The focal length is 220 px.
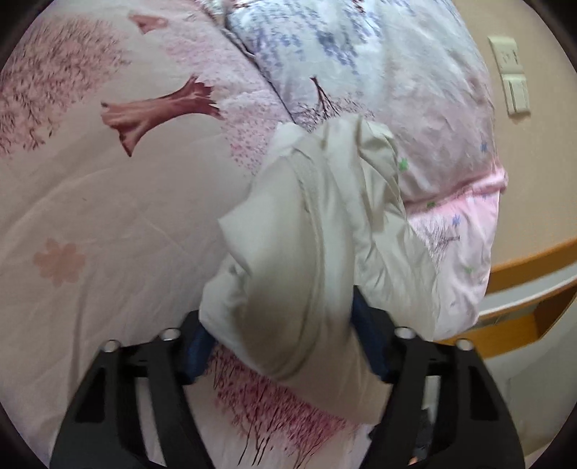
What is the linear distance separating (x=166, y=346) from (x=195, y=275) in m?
0.052

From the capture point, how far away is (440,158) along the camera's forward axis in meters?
0.280

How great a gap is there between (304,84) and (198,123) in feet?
0.494

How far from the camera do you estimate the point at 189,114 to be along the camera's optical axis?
0.416 feet

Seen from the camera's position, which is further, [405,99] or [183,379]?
[405,99]

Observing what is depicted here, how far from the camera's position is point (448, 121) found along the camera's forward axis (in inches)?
9.22

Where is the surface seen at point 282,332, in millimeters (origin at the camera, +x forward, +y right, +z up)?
(88, -2, -41)

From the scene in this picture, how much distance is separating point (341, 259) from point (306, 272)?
0.022m

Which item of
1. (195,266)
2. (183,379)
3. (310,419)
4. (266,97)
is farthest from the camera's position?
(266,97)

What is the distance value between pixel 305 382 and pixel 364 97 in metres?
0.287

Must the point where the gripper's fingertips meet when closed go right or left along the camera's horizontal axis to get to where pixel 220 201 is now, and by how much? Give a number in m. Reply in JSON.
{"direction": "left", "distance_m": 0.044}

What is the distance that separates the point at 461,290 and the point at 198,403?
1.917 ft

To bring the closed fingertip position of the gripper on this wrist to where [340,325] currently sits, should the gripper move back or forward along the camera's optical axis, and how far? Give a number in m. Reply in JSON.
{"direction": "back", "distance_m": 0.029}

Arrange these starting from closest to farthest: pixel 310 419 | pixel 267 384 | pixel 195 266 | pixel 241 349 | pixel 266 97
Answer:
1. pixel 241 349
2. pixel 195 266
3. pixel 267 384
4. pixel 310 419
5. pixel 266 97

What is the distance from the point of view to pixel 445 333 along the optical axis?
49.8 centimetres

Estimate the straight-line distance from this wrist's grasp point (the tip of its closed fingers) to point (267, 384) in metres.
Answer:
0.078

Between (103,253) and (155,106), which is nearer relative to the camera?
(103,253)

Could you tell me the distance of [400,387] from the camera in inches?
1.94

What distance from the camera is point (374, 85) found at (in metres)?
0.210

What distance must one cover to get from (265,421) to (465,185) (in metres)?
0.518

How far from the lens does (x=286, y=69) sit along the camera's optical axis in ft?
0.668

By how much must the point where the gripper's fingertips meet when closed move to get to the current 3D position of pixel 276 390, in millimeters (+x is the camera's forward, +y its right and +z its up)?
(15, -8, -87)

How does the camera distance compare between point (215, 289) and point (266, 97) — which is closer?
point (215, 289)

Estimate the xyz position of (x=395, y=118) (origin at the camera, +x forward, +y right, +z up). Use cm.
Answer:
(23.7, 14.3, 15.6)

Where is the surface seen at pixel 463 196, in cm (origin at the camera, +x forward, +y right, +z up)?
(36.0, 38.0, 8.9)

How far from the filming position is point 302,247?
0.097 meters

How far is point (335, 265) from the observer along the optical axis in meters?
0.106
